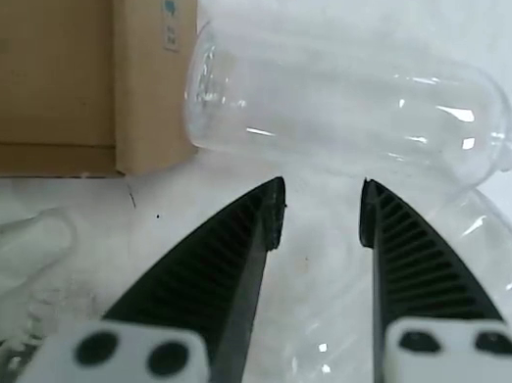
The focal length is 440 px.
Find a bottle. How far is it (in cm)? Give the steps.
Position in the image: (278, 94)
Edges: (363, 172), (383, 45)
Apparent span = sqrt((383 - 363)^2 + (172 - 45)^2) = 129 px
Physical span ≈ 4.8 cm
Depth = focal length * physical span / apparent span = 440 * 4.8 / 129 = 16.4 cm
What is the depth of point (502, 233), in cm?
16.5
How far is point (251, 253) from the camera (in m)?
0.110
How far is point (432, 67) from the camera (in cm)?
16.2
